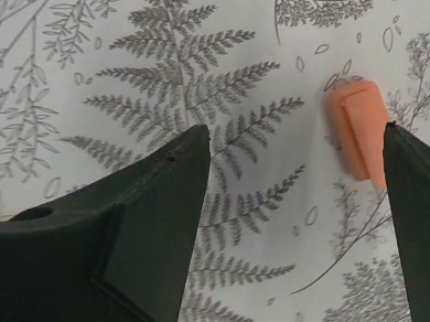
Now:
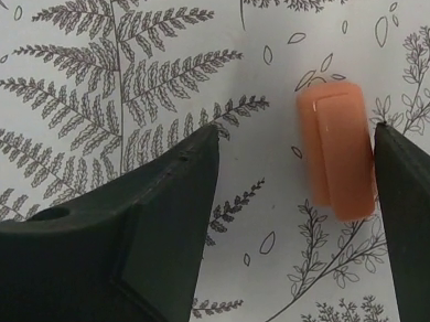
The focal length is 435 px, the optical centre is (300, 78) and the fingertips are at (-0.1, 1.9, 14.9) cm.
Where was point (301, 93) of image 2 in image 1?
[329, 93]
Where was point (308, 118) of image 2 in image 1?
[336, 112]
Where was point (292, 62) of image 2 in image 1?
[320, 68]
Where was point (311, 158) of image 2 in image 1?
[341, 144]
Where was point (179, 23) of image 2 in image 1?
[227, 43]
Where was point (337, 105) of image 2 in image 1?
[359, 100]
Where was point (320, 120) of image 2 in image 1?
[346, 114]
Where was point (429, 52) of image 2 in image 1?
[427, 53]
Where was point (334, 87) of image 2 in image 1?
[355, 86]
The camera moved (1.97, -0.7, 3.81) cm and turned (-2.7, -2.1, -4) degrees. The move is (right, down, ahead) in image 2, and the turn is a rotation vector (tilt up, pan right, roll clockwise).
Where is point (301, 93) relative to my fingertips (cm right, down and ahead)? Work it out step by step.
Match in image 1: (329, 93)
Lens distortion: small
With the camera's turn undone = (329, 93) rotated by (2.7, 2.1, 4) degrees = (345, 75)
Disparity in x = 345 - 301 = 44 px
Pixels from centre = 345 - 300 = 45 px
Depth = (focal length * move right - pixels from centre * move ahead) / disparity = (435 * 1.97 - 45 * 3.81) / 44 = (856.95 - 171.45) / 44 = 685.5 / 44 = 15.6 cm
Right of the camera = (x - centre x) * depth / focal length = (301 - 300) * 15.6 / 435 = 0.0 cm
Down from the camera = (y - centre y) * depth / focal length = (93 - 78) * 15.6 / 435 = 0.5 cm
From the fingertips = (right, down, depth) - fingertips = (0.0, 0.5, 15.6) - (-0.1, 1.9, 14.9) = (0.1, -1.4, 0.7) cm
Is that point where the fingertips would close? maybe
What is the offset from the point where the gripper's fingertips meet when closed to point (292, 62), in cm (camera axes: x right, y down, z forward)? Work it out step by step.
Match in image 1: (320, 68)
Lens distortion: small
With the camera's turn undone = (320, 68) rotated by (2.7, 2.1, 4) degrees = (337, 49)
Disparity in x = 337 - 292 = 45 px
Pixels from centre = 337 - 300 = 37 px
Depth = (focal length * move right - pixels from centre * move ahead) / disparity = (435 * 1.97 - 37 * 3.81) / 45 = (856.95 - 140.97) / 45 = 715.98 / 45 = 15.9 cm
Right of the camera = (x - centre x) * depth / focal length = (292 - 300) * 15.9 / 435 = -0.3 cm
Down from the camera = (y - centre y) * depth / focal length = (62 - 78) * 15.9 / 435 = -0.6 cm
From the fingertips = (right, down, depth) - fingertips = (-0.3, -0.6, 15.9) - (-0.1, 1.9, 14.9) = (-0.2, -2.5, 1.0) cm
Is that point where the fingertips would close? no
